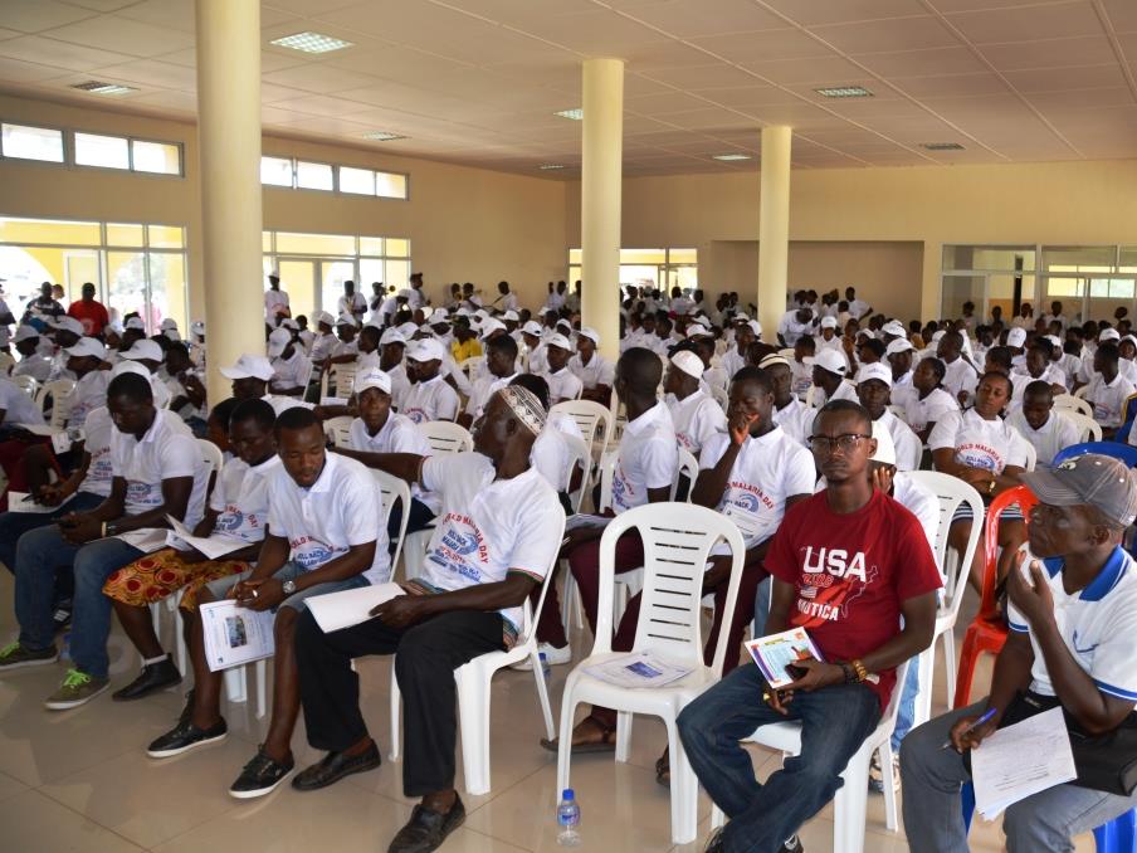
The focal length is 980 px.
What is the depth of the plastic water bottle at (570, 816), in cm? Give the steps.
Opposite edges: (568, 787), (568, 845)
True size ≈ 17.5 cm
Size in pixels = 845 - 787 = 58 px
Depth = focal length × true size / size in pixels = 980 × 17.5 / 58 = 295.7 cm
